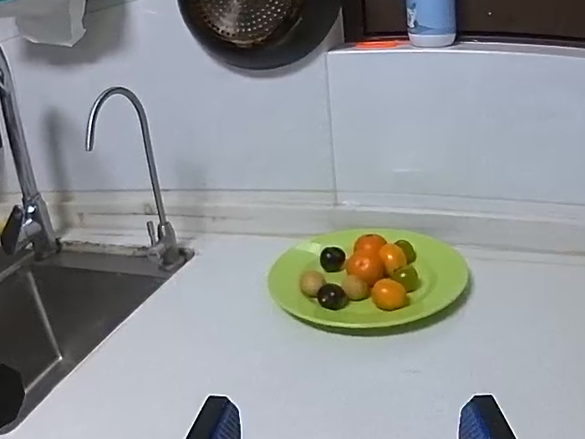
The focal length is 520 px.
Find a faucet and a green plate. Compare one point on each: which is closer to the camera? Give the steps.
Faucet: pixel (38, 223), depth ≈ 73.3 cm
Green plate: pixel (441, 268), depth ≈ 57.6 cm
Depths: 57.6 < 73.3
Closer to the camera: green plate
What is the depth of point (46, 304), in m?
0.776
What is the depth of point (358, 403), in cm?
41.2
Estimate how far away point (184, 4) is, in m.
0.573
